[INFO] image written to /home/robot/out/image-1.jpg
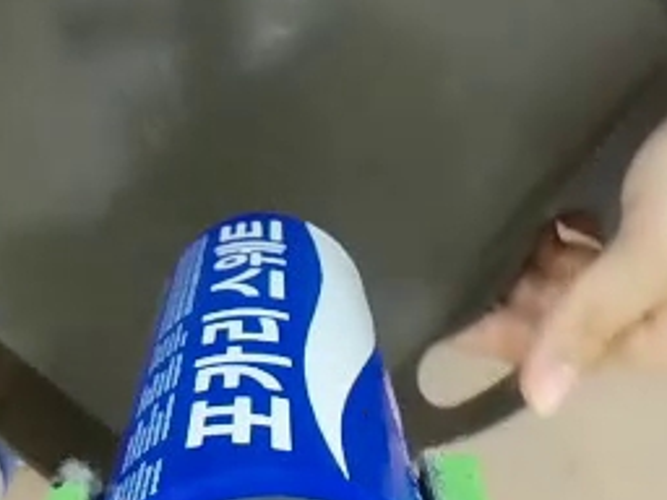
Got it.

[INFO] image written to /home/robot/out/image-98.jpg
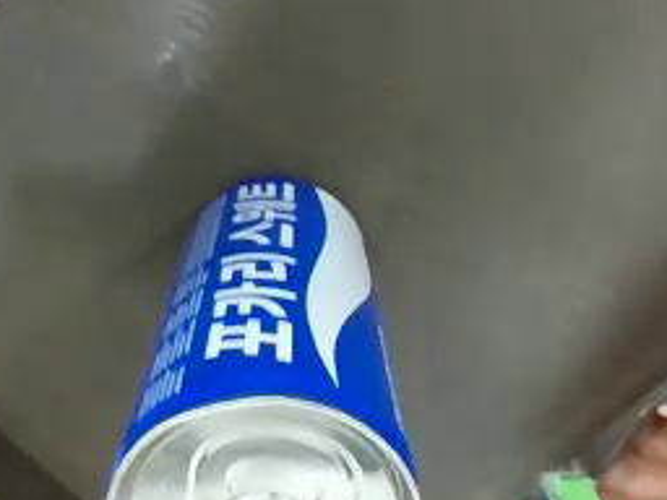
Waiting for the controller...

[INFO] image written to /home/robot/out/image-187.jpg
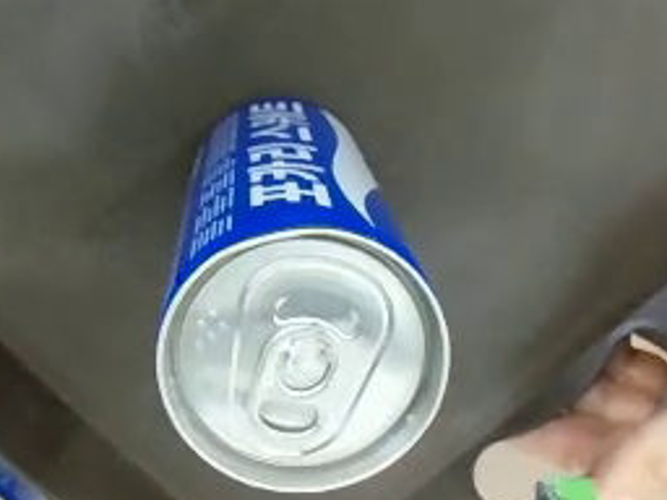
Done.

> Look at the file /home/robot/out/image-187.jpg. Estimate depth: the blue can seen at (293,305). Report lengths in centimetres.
~17.9 cm
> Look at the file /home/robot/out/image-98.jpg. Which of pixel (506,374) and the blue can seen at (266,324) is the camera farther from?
pixel (506,374)
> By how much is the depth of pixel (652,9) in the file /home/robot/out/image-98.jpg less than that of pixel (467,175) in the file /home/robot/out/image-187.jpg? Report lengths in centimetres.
5.0 cm
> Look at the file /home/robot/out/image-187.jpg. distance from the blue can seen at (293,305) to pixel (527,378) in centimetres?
~18.0 cm
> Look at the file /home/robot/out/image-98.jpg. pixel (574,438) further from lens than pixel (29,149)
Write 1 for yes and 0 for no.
1
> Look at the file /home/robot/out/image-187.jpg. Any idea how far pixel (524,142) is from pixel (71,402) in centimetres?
~18.1 cm
